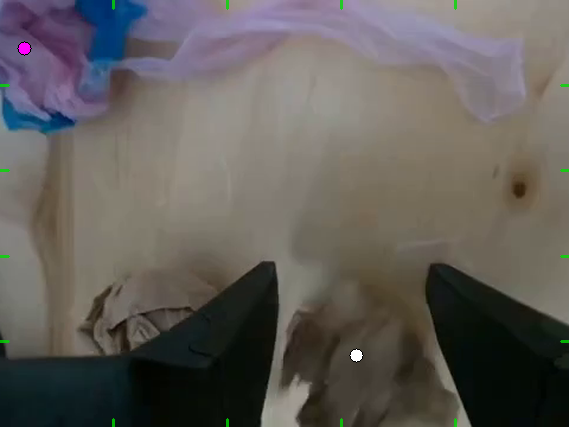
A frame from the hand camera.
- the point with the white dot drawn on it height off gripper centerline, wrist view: Down 0.9 in
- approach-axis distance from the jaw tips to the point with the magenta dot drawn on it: 0.7 in
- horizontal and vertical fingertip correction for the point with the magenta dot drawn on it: Left 3.7 in, then up 2.5 in
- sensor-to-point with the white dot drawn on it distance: 4.5 in
